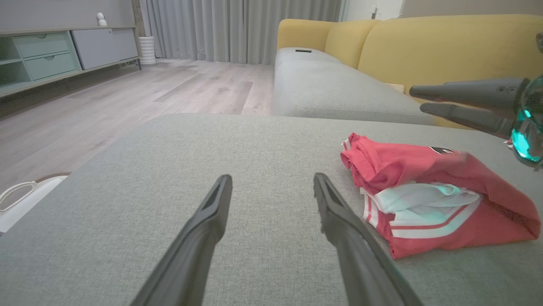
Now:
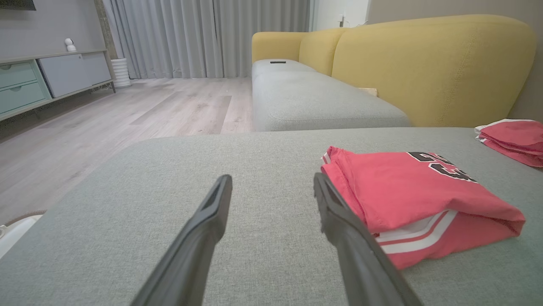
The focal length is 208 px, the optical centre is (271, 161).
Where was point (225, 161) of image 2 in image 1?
[246, 139]
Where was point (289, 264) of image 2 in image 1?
[302, 236]
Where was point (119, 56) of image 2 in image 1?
[147, 34]
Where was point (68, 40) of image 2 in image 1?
[100, 14]
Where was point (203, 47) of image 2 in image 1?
[229, 31]
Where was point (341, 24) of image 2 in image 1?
[373, 15]
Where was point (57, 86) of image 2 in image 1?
[87, 58]
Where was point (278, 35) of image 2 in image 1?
[306, 23]
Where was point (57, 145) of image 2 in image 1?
[84, 115]
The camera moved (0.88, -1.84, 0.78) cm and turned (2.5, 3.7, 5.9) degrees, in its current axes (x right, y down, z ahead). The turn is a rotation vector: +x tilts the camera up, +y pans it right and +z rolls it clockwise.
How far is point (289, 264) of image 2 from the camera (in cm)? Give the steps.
Match in image 1: (302, 236)
Lens distortion: small
Corrected for the turn = (302, 236) rotated by (-2.5, -3.7, -5.9) degrees = (297, 243)
Shift in y = 243 − 264 = -21 px
Pixels from centre = 243 − 161 = 82 px
Depth = (focal length × move down − pixels from centre × move ahead) ÷ shift = (208 × (-1.84) − 82 × 0.78) ÷ (-21) = (-382.72 − 63.96) ÷ (-21) = -446.68 ÷ (-21) = 21.3 cm
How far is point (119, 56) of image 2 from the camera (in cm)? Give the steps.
Match in image 1: (147, 34)
Lens distortion: small
Corrected for the turn = (147, 34) rotated by (-2.5, -3.7, -5.9) degrees = (119, 55)
Shift in y = 55 − 56 = -1 px, too small to triangulate
Estimated depth ≈ 322.5 cm
